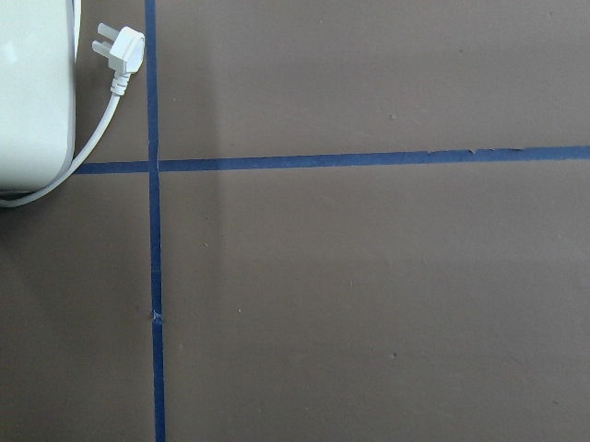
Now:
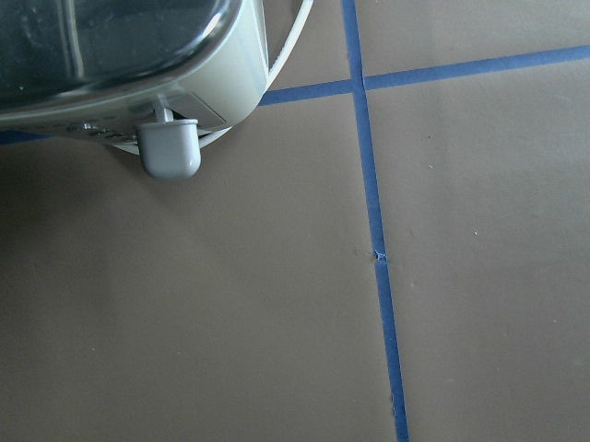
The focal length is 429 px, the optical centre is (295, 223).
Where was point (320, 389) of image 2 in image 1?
[97, 423]
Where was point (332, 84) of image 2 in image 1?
[133, 164]
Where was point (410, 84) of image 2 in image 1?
[196, 171]
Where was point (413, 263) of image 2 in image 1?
[184, 328]
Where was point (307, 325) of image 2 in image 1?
[93, 364]
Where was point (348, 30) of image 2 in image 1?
[150, 121]
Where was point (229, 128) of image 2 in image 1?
[47, 191]
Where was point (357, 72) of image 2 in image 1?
[153, 156]
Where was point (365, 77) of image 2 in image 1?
[159, 161]
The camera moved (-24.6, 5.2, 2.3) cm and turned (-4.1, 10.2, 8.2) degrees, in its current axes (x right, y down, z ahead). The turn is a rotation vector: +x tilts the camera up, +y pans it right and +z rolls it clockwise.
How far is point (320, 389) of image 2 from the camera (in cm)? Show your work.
In image 1: (97, 423)
Lens distortion: small
With the camera's turn undone = (97, 423) rotated by (4.1, -10.2, -8.2) degrees = (36, 437)
Disparity in x = 36 - 320 = -284 px
Pixels from centre = 36 - 295 = -259 px
Depth = (focal length * move right - pixels from centre * move ahead) / disparity = (429 * (-24.6) - (-259) * 2.3) / (-284) = (-10553.4 - (-595.7)) / (-284) = -9957.7 / (-284) = 35.1 cm
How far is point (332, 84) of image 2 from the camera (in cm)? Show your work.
In image 1: (133, 164)
Lens distortion: small
With the camera's turn undone = (133, 164) rotated by (4.1, -10.2, -8.2) degrees = (26, 158)
Disparity in x = 26 - 332 = -306 px
Pixels from centre = 26 - 295 = -269 px
Depth = (focal length * move right - pixels from centre * move ahead) / disparity = (429 * (-24.6) - (-269) * 2.3) / (-306) = (-10553.4 - (-618.7)) / (-306) = -9934.7 / (-306) = 32.5 cm
